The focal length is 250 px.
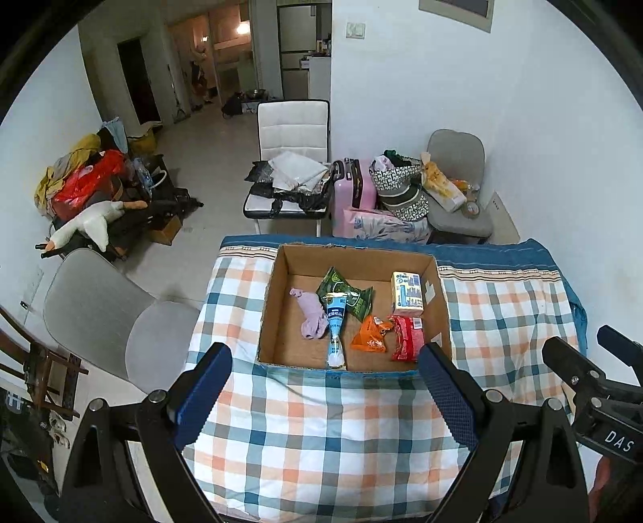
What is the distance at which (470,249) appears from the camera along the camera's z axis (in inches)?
25.78

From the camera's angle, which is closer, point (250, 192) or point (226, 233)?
point (250, 192)

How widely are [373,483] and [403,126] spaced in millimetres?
1508

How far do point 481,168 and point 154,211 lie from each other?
7.315 ft

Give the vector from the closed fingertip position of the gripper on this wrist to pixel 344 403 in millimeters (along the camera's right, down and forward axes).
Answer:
(38, 210, 291)

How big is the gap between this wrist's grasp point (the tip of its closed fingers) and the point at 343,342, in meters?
0.39

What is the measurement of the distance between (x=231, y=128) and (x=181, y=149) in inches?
29.81

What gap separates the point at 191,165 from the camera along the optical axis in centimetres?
227.2

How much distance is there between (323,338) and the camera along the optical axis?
50.5 centimetres

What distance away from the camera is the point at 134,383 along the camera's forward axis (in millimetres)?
691

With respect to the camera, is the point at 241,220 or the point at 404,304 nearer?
the point at 404,304

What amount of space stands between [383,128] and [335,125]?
273 millimetres

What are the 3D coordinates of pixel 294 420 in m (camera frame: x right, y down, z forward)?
(-0.056, 0.274, 0.402)

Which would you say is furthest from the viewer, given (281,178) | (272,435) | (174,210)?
(174,210)

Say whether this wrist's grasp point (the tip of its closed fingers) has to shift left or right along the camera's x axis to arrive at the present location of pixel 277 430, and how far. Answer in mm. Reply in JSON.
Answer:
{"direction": "left", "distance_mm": 87}

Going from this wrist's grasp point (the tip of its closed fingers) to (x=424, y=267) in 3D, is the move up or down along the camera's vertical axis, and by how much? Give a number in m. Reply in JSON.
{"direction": "up", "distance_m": 0.049}

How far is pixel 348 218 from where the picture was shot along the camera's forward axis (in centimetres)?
125.6

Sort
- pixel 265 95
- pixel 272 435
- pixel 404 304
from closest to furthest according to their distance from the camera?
pixel 272 435 → pixel 404 304 → pixel 265 95

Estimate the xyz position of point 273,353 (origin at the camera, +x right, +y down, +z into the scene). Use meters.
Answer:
(-0.103, 0.159, 0.472)

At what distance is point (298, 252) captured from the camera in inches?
20.81

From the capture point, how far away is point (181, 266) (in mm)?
1507

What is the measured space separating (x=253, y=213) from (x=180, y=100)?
4110 mm

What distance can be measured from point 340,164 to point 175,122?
4.03m

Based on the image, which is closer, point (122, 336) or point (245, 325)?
point (245, 325)

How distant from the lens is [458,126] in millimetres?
1065

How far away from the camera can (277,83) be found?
3000 mm

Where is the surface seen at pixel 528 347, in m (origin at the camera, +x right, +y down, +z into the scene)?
(0.546, 0.196, 0.469)
